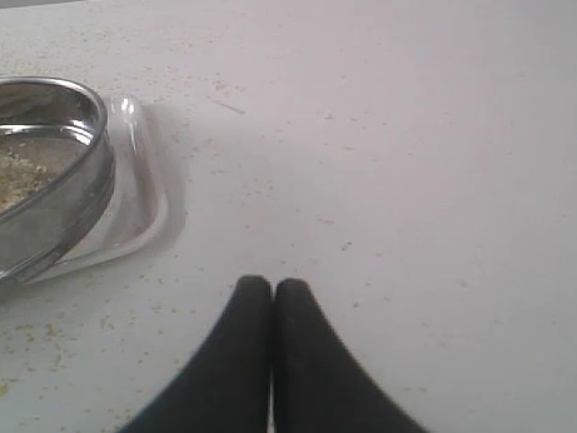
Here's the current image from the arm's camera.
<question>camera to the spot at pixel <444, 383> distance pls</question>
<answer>29.2 cm or so.</answer>
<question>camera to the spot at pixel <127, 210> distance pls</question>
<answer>40.0 cm or so.</answer>
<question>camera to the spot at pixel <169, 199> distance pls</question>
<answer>40.7 cm or so.</answer>
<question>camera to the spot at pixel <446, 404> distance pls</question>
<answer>28.4 cm or so.</answer>
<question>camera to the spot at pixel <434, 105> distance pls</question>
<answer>45.5 cm or so.</answer>
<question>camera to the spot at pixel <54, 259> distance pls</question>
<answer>35.2 cm or so.</answer>
